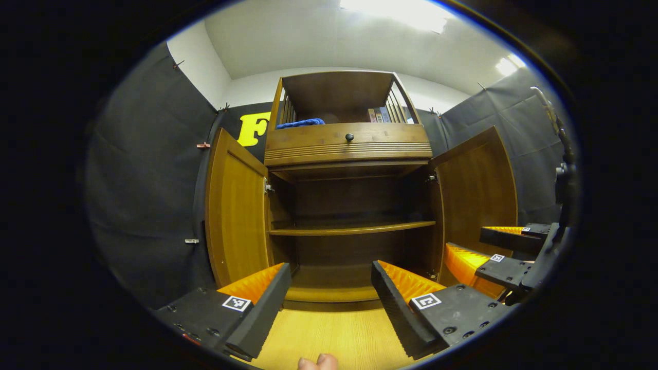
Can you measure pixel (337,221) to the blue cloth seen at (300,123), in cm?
59.0 centimeters.
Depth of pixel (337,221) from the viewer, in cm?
87.7 centimeters.
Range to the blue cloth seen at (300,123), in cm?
58.4 centimeters.
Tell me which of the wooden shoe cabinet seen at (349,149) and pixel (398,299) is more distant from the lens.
The wooden shoe cabinet seen at (349,149).
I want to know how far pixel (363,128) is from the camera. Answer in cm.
51.8 centimeters.
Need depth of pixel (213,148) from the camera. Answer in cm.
22.5 centimeters.
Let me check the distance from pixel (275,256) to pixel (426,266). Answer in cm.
55.9 centimeters.
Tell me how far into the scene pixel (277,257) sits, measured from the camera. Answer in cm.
53.6 centimeters.
